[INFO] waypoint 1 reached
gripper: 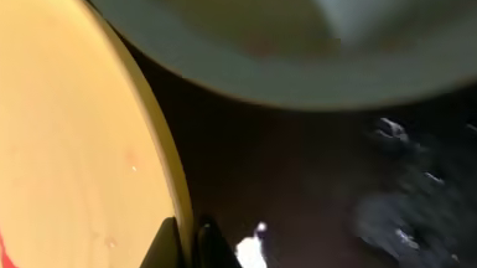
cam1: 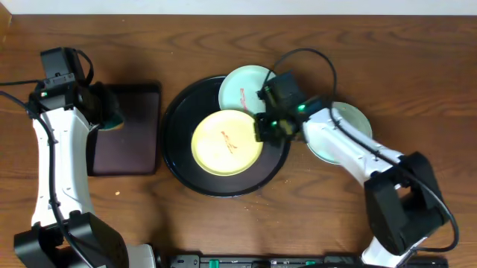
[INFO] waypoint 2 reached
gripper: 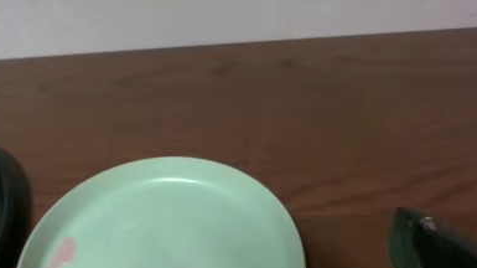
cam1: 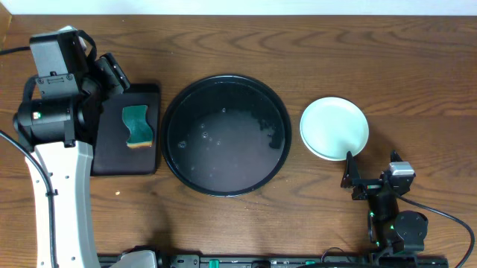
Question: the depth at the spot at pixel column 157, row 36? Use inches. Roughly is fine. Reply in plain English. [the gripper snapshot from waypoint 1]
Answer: The range from the camera to the spot at pixel column 157, row 36 is 6 inches.

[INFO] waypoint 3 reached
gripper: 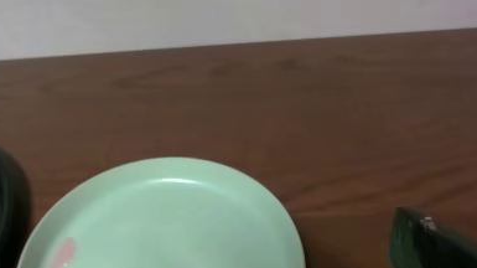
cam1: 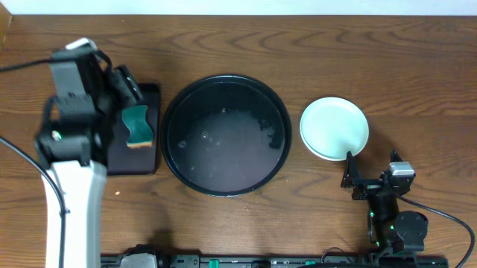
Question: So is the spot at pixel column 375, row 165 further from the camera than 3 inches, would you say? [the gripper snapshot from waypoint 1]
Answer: Yes.

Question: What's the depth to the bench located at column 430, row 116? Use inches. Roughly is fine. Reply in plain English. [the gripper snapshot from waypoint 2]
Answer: The camera's distance to the bench located at column 430, row 116 comes out to 18 inches.

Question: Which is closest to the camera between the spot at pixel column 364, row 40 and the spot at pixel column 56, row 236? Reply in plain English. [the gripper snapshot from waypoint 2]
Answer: From the camera's viewpoint, the closer of the spot at pixel column 364, row 40 and the spot at pixel column 56, row 236 is the spot at pixel column 56, row 236.

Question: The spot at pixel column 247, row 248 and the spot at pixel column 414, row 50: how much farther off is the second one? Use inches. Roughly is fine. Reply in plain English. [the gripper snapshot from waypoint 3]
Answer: Seen from the camera, the spot at pixel column 414, row 50 lies further off than the spot at pixel column 247, row 248 by about 11 inches.

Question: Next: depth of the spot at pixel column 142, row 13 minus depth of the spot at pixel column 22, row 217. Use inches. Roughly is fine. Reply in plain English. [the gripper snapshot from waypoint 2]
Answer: The difference in camera distance, the spot at pixel column 142, row 13 minus the spot at pixel column 22, row 217, is 10 inches.

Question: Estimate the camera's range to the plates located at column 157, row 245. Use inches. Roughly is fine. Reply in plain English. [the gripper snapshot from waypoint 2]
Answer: The depth of the plates located at column 157, row 245 is 12 inches.

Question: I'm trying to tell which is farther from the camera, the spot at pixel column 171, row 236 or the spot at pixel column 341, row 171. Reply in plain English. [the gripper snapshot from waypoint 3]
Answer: Measured from the camera, the farther of the spot at pixel column 171, row 236 and the spot at pixel column 341, row 171 is the spot at pixel column 341, row 171.

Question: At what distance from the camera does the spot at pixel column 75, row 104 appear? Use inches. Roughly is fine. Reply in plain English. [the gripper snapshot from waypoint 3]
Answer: The camera's distance to the spot at pixel column 75, row 104 comes out to 19 inches.

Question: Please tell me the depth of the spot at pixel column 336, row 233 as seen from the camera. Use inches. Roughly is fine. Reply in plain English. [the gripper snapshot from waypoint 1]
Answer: The camera sees the spot at pixel column 336, row 233 at a depth of 6 inches.

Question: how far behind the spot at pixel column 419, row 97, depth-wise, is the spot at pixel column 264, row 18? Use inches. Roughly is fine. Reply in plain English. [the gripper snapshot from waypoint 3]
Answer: The additional distance from the camera to the spot at pixel column 264, row 18, beyond the spot at pixel column 419, row 97, is 5 inches.

